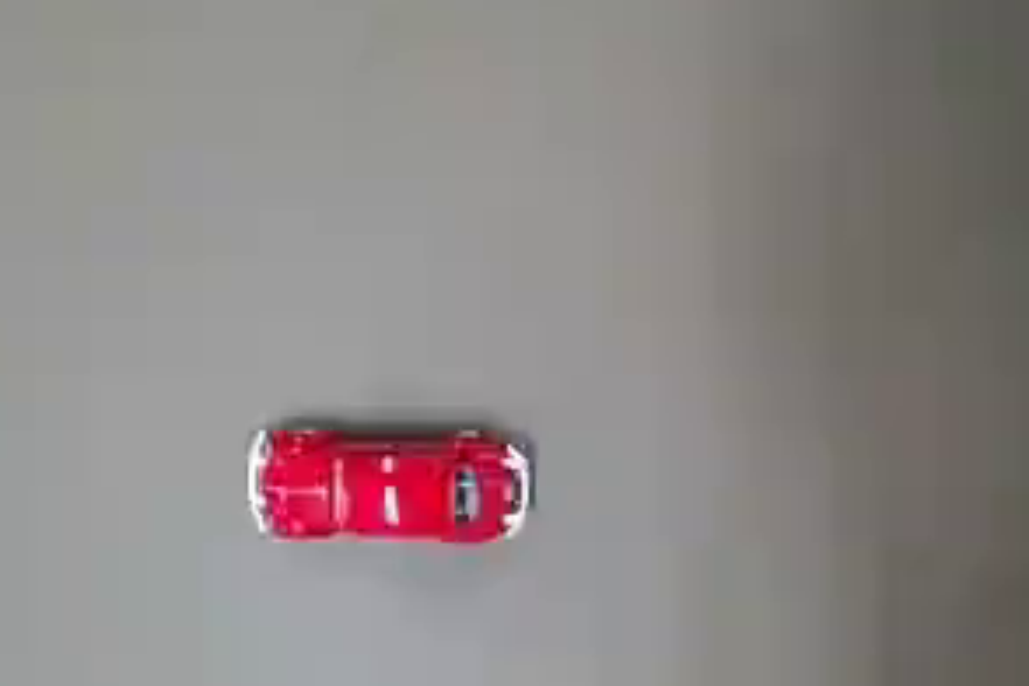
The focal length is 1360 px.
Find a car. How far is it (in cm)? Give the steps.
Position in the image: (390, 488)
Endpoints: (249, 480), (529, 486)
Span in pixels = sqrt((529 - 249)^2 + (486 - 480)^2) = 280 px
Real span: about 11.8 cm
Distance = focal length * real span / span in pixels = 1360 * 11.8 / 280 = 57.3 cm
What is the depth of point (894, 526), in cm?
58.7
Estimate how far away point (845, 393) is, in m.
0.577
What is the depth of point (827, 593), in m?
0.593
